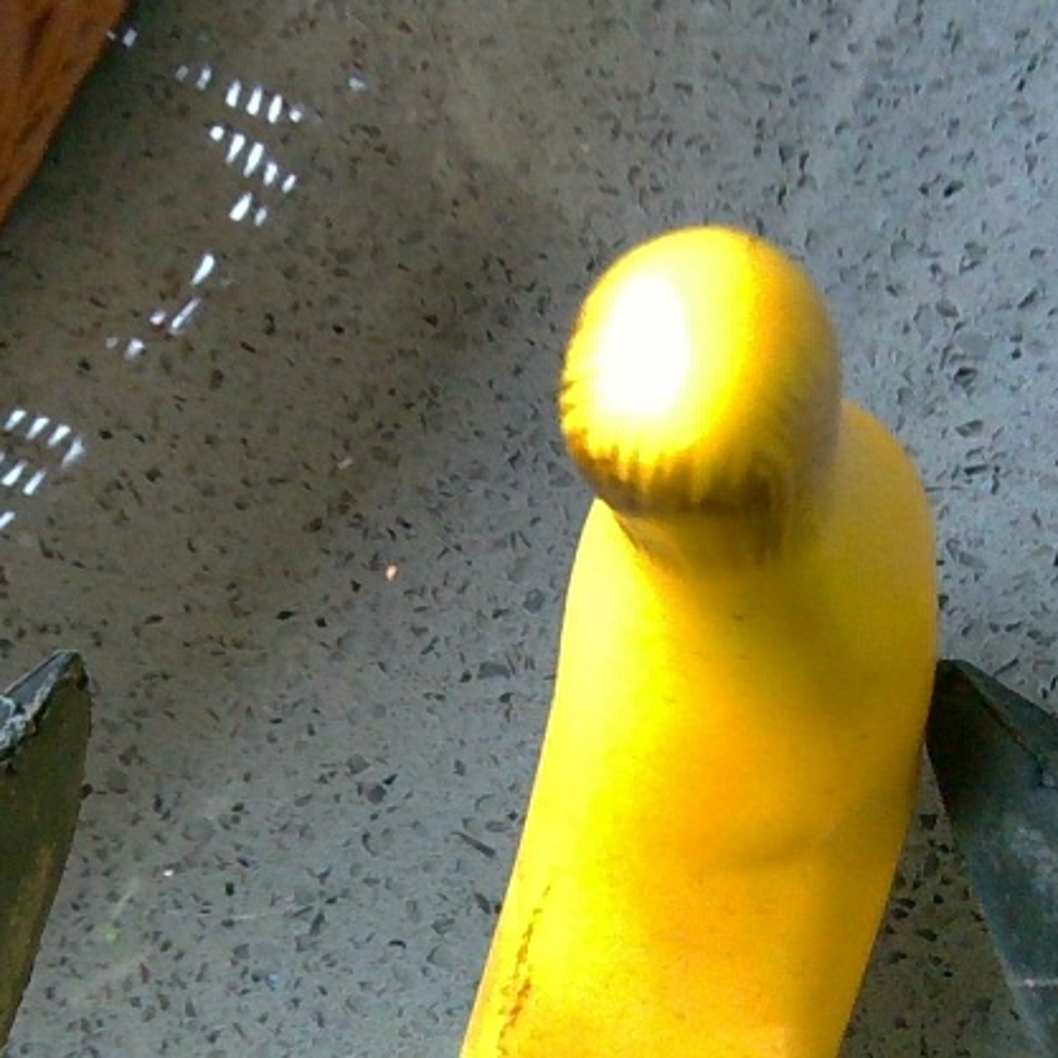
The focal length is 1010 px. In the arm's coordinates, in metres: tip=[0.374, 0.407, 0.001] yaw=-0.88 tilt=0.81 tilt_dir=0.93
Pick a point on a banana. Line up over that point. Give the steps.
Banana: at (731, 704)
Going straight down, the gripper lands at: (557, 699)
Offset right in the image ≈ 0.020 m
Offset up in the image ≈ -0.002 m
Image right, in the arm's axes = (cos(yaw), sin(yaw)) = (cos(-0.88), sin(-0.88)) = (0.637, -0.771)
Image up, in the arm's axes = (-sin(yaw), cos(yaw)) = (0.771, 0.637)
Move = offset right × image right + offset up × image up = 0.020 × (0.637, -0.771) + (-0.002) × (0.771, 0.637) = (0.011, -0.017) m
Target = tip + move = (0.374, 0.407) + (0.011, -0.017) = (0.385, 0.390) m
Length of the move = √(0.011² + (-0.017)²) = 0.02025 m
Lined up before moving (within 0.02 m)? 0.02025 ≥ 0.02, so no
